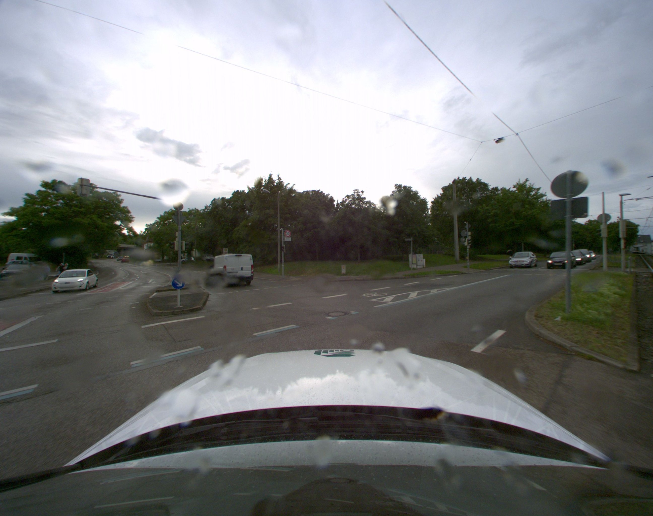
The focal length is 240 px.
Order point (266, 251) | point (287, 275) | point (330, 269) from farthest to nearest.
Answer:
1. point (266, 251)
2. point (287, 275)
3. point (330, 269)

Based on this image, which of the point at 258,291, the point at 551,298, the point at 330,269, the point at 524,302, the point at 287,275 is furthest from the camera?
the point at 287,275

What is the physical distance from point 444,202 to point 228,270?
3569 cm

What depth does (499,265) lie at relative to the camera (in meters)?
26.3

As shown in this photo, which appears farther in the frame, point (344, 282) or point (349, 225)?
point (349, 225)

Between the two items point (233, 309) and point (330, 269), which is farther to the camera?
point (330, 269)

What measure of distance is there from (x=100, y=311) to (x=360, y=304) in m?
9.55

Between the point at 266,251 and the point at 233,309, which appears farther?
the point at 266,251

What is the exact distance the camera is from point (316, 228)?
1179 inches

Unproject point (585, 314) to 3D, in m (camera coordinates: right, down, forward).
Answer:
(5.13, 1.14, 4.92)

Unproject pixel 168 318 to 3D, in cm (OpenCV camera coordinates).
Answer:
(-544, 205, 819)

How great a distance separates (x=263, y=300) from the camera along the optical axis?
33.2 feet

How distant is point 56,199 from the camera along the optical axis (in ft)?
113

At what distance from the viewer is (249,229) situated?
119 feet

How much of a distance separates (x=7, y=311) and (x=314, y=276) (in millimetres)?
17099

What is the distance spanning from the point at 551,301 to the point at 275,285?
1400 cm

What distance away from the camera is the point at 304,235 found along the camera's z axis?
94.6ft

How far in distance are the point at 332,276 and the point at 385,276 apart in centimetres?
476

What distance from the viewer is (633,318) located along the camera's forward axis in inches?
211

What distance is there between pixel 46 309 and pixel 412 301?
14.8 metres

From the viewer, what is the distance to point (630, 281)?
1054 centimetres

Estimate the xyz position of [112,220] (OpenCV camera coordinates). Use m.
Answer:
(-41.02, -6.74, 45.87)

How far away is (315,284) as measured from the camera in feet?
54.6
